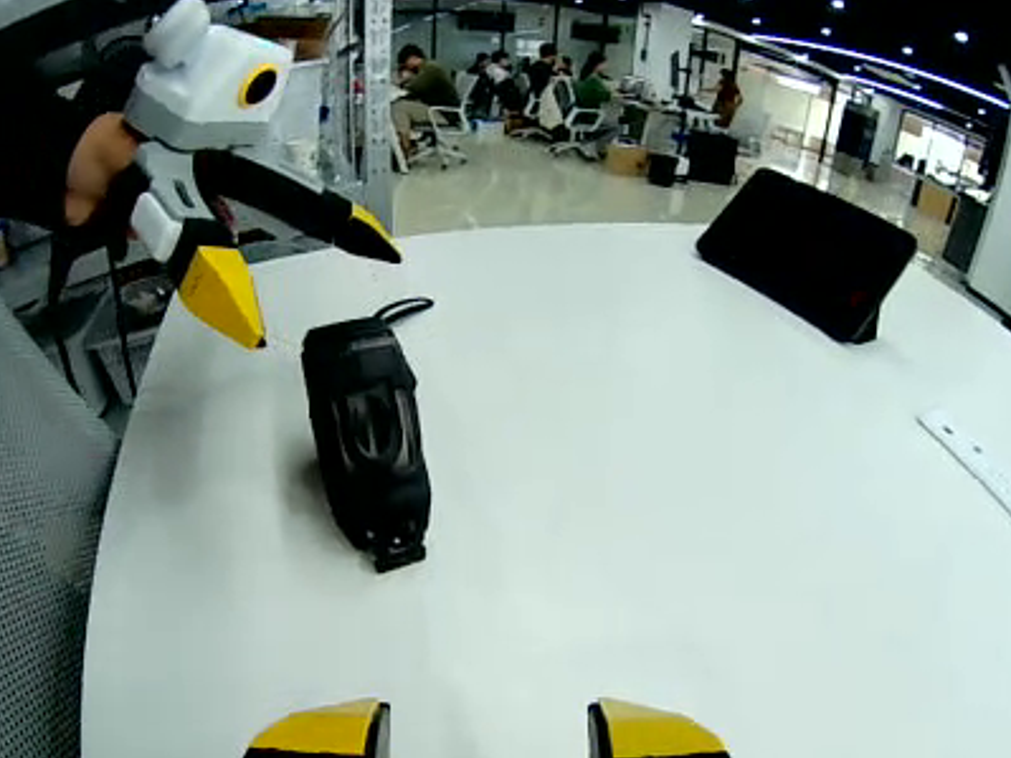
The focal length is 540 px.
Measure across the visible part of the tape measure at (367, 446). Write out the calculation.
Real size ≈ 10.7 cm
Edges: (367, 318), (367, 553)
Apparent size = 553 − 318 = 235 px
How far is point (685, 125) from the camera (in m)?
3.911
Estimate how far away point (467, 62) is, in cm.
463.6
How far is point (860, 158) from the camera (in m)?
4.075
